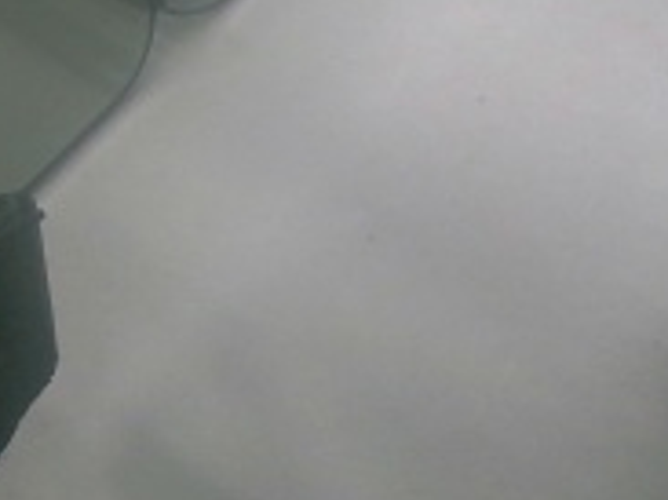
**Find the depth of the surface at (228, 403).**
Approximately 4.2 inches.

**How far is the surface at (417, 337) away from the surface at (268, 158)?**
Around 1.4 inches, point to point.

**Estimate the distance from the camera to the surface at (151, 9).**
The camera is 5.4 inches from the surface at (151, 9).

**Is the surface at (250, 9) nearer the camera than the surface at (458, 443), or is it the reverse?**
The surface at (458, 443) is nearer.

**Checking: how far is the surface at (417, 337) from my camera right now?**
Approximately 4.3 inches.

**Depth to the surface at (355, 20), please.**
Depth: 5.3 inches.

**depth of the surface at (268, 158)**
Maybe 4.9 inches.

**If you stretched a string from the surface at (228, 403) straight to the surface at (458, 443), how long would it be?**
Roughly 1.2 inches.

